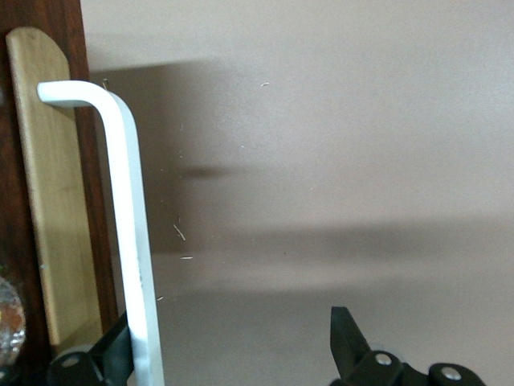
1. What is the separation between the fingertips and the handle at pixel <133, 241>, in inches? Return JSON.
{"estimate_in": 2.9}
